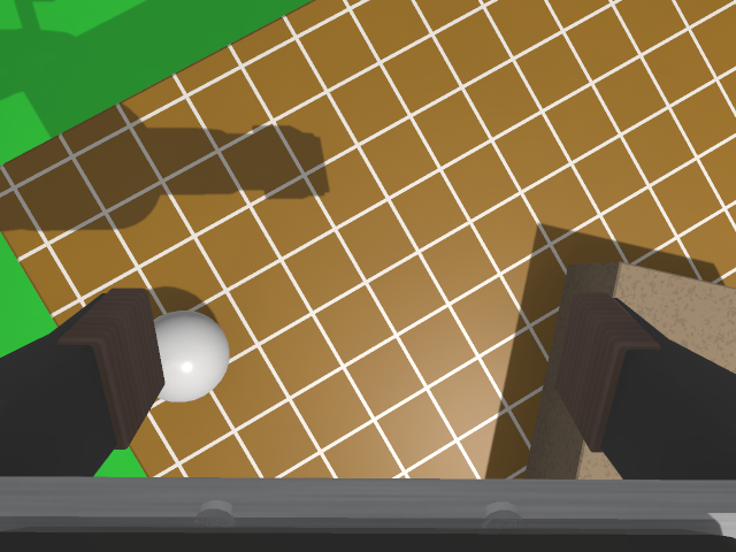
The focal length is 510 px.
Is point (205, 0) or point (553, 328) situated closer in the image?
point (553, 328)

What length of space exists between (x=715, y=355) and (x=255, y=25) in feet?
3.33

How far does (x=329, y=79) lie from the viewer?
26.8 centimetres

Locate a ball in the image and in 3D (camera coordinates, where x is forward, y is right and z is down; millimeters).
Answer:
(190, 354), at (221, -78, 34)

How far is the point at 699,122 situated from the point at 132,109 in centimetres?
30.7

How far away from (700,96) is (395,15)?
0.18 metres

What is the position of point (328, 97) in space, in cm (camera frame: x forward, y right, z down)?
(26.8, -2.1, -9.4)

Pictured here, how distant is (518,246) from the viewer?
27.5 cm

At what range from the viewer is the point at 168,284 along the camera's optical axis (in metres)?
0.26

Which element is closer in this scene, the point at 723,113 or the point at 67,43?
the point at 723,113

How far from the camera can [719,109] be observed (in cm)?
28.4

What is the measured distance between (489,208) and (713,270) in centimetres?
13.2

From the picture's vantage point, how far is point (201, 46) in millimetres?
996

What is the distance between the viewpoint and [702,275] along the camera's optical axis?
11.11 inches

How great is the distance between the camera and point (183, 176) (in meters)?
0.26

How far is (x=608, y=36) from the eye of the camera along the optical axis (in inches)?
11.01

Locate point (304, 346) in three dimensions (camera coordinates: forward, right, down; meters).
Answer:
(0.265, -0.033, 0.037)
